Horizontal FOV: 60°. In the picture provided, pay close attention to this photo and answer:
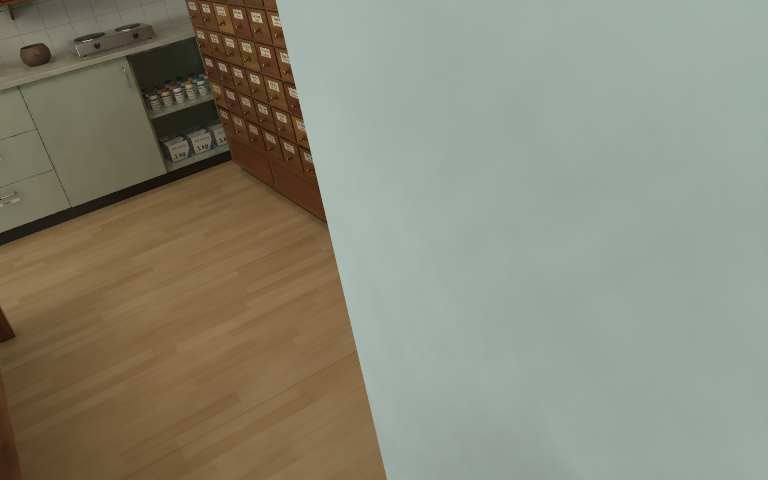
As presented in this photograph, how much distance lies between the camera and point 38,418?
8.036 feet

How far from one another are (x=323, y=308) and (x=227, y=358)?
44.2 centimetres

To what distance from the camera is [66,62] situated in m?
3.79

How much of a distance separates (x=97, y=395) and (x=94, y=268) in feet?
3.62

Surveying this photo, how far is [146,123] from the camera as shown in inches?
159.11

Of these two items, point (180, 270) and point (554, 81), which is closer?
point (554, 81)

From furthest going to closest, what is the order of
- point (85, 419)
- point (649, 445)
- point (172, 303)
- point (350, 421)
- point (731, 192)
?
point (172, 303), point (85, 419), point (350, 421), point (649, 445), point (731, 192)

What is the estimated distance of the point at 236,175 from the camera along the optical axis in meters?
4.24

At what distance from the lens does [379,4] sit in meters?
0.38

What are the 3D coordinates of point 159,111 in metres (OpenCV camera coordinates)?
(-1.413, -0.809, 4.155)

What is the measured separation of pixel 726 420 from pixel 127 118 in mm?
4137

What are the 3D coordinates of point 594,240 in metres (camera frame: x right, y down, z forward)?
(0.097, 0.000, 0.305)

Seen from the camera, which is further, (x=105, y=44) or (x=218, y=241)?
(x=105, y=44)

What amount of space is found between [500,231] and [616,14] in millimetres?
144

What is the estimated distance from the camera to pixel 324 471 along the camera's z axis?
2.01 m

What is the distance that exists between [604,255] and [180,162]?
428.8 centimetres

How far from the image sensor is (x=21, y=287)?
11.091 ft

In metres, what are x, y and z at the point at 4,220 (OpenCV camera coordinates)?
(-2.177, -0.112, 3.786)

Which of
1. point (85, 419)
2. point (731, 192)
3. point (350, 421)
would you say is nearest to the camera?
point (731, 192)

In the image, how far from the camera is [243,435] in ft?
7.22

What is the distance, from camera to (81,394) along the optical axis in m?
2.53

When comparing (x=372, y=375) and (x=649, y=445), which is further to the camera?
(x=372, y=375)

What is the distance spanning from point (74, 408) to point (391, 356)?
2.28 metres
